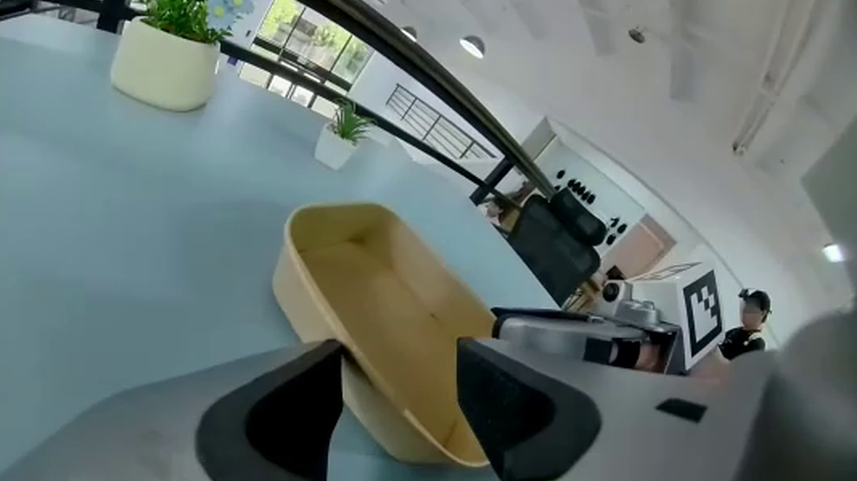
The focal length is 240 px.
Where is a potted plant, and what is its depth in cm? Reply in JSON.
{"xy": [338, 139], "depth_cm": 30.2}
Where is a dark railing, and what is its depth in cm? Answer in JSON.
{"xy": [431, 131], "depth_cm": 558.4}
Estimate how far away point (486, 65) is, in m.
4.52
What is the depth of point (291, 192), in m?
0.23
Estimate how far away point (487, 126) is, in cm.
82.3
